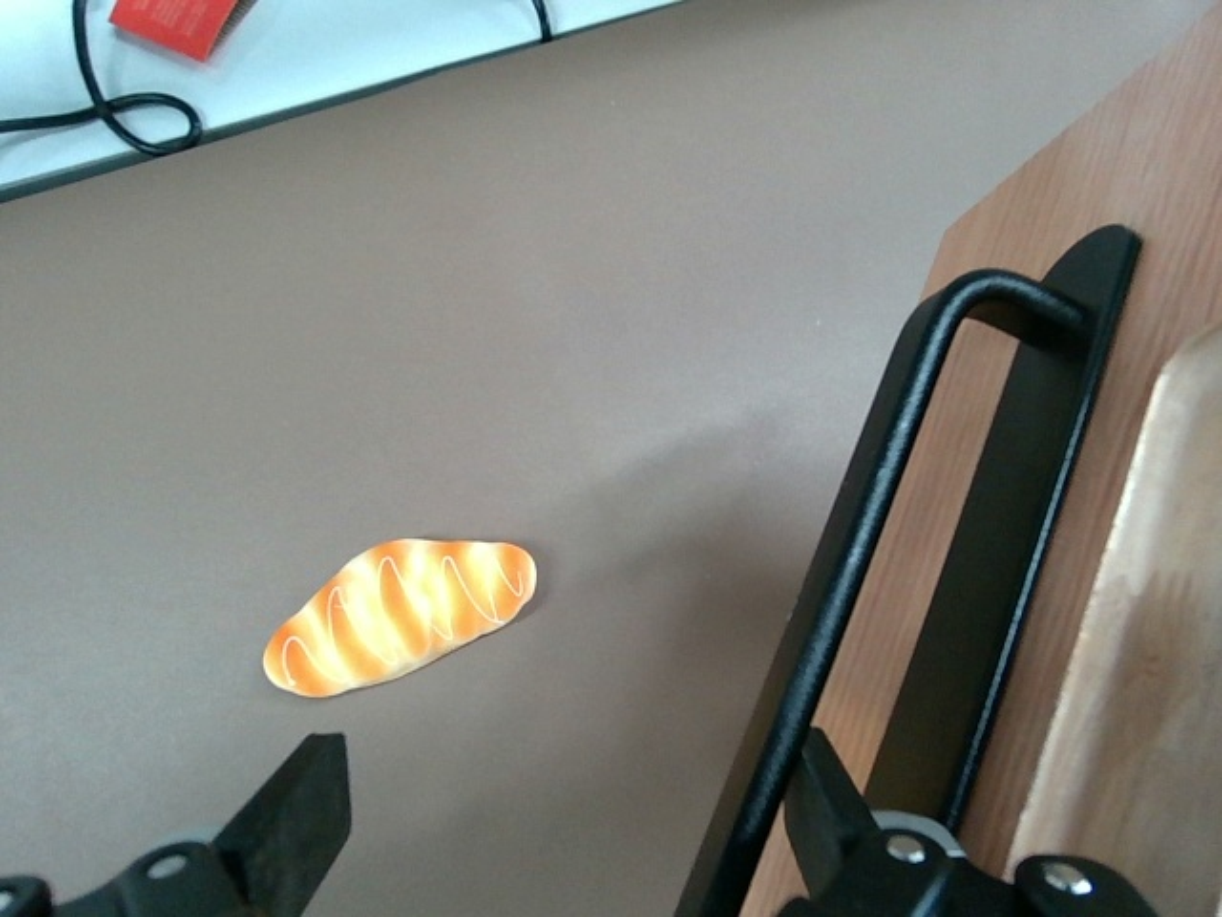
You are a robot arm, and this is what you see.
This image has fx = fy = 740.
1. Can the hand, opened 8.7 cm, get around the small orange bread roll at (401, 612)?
yes
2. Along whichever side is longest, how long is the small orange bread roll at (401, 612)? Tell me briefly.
It measures roughly 13.1 cm.
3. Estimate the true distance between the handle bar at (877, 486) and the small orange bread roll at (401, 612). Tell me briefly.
About 27.2 cm, straight-line.
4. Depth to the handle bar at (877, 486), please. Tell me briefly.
It's 13.7 cm away.
